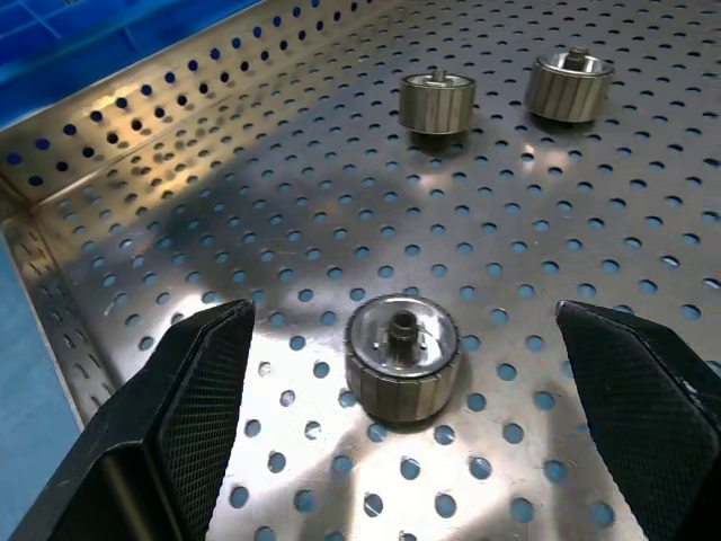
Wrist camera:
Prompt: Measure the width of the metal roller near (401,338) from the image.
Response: 3.2 cm

